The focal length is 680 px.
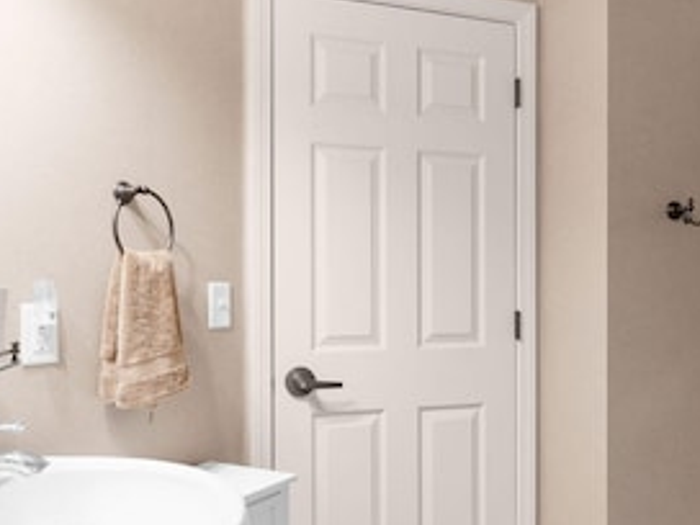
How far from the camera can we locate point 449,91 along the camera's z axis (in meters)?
2.05

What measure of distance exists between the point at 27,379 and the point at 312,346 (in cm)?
71

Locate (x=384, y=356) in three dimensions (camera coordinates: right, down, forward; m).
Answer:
(0.12, 0.28, 2.00)

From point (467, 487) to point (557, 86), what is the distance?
126 centimetres

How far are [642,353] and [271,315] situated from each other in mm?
1023

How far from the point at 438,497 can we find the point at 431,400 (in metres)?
0.30

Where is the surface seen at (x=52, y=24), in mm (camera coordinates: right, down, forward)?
(-625, -512, 1598)

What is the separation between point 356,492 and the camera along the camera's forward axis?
1.97 meters

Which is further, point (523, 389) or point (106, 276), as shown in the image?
point (523, 389)

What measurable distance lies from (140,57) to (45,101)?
0.81 feet

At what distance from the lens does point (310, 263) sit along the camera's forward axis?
196 cm

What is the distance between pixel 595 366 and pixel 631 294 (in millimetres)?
221

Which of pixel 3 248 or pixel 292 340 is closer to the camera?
pixel 3 248

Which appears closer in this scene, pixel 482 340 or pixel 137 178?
pixel 137 178

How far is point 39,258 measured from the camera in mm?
1560

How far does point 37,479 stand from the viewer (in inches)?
51.8

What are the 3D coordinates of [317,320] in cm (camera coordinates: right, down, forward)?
(-8, 17, 196)

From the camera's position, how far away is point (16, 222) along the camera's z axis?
5.04 ft

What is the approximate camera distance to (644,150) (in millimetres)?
1766

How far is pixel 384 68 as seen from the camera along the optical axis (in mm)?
2006

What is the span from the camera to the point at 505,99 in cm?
209
